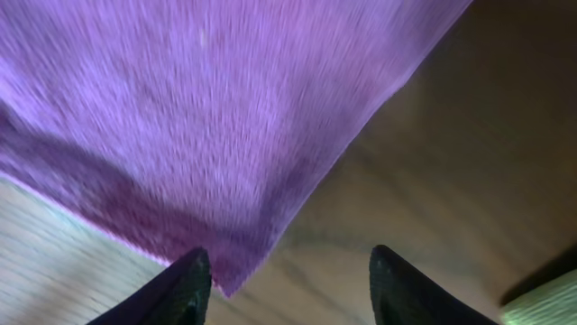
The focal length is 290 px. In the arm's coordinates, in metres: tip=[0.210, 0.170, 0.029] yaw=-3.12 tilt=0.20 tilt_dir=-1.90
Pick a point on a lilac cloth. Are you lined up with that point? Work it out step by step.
Lilac cloth: at (187, 105)
Spot straight below the gripper: (279, 213)
Error right in the picture: about -0.039 m
Error up in the picture: about 0.050 m
Picture right, in the arm's axes = (cos(yaw), sin(yaw)) = (cos(-3.12), sin(-3.12)) = (-1.000, -0.022)
Picture up, in the arm's axes = (-sin(yaw), cos(yaw)) = (0.022, -1.000)
Move = error right * picture right + error up * picture up = -0.039 * (-1.000, -0.022) + 0.050 * (0.022, -1.000) = (0.040, -0.049) m
Goal = tip + move = (0.210, 0.170) + (0.040, -0.049) = (0.250, 0.121) m
Length of the move = sqrt(0.040^2 + (-0.049)^2) = 0.063 m
Lined up (within 0.02 m)? 0.063 >= 0.02, so no
